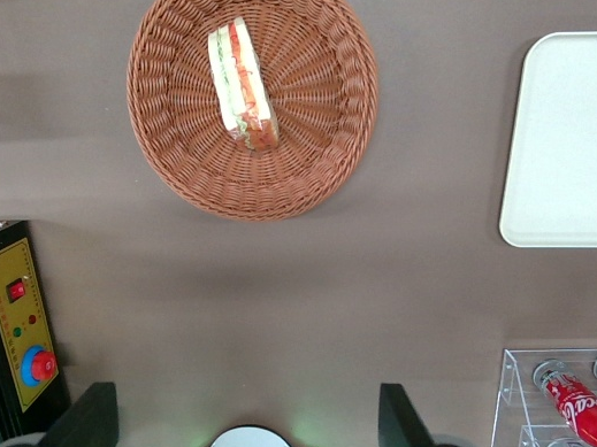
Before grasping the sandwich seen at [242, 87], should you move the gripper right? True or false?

False.

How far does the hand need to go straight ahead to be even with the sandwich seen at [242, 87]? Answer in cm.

33.6 cm.

